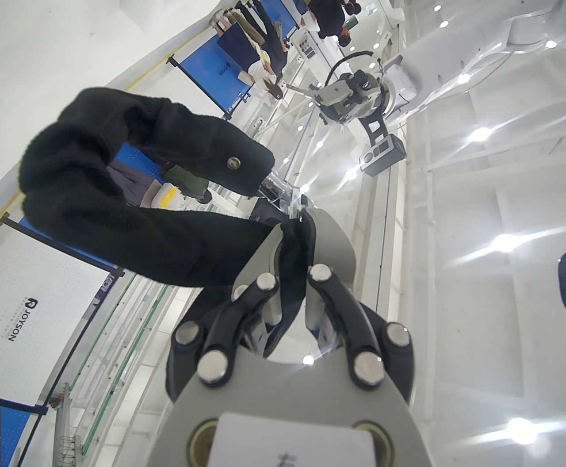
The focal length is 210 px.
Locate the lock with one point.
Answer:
[66, 190]

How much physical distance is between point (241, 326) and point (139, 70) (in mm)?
3526

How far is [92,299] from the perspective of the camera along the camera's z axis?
2095 millimetres

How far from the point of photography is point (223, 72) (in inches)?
136.88

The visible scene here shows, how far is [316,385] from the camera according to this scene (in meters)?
0.052

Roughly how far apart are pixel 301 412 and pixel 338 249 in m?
0.060

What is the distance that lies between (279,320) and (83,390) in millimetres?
5932

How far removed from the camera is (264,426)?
4.5 centimetres

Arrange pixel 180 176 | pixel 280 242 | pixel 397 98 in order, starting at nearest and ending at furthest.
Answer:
1. pixel 280 242
2. pixel 397 98
3. pixel 180 176

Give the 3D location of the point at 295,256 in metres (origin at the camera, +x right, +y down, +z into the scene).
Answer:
(0.001, 0.019, 0.109)

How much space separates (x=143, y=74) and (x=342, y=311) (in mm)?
3766

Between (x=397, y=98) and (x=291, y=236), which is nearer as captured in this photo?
(x=291, y=236)

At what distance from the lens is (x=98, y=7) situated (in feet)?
0.768

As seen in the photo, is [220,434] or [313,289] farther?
[313,289]

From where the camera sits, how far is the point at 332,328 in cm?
7.2

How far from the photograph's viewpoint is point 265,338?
3.34 inches

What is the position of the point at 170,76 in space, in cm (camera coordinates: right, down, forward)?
(-185.9, -211.1, 298.5)

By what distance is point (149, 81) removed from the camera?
2.765 m
